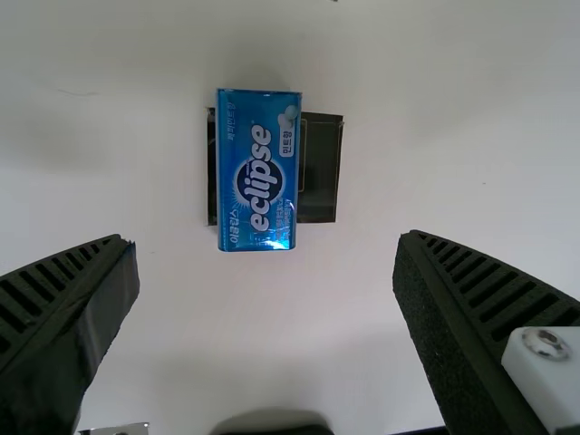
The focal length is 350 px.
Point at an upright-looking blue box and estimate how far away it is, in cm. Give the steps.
Pixel: (256, 121)
Edge pixels: (253, 250), (259, 91)
Size in pixels = √((259 - 253)² + (250 - 91)²) = 159 px
Physical size ≈ 7.5 cm
Distance from the camera = focal length · physical size / size in pixels = 350 · 7.5 / 159 = 16.5 cm
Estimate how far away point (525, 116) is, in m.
0.211
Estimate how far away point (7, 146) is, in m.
0.159
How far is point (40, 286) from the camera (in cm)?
8.4
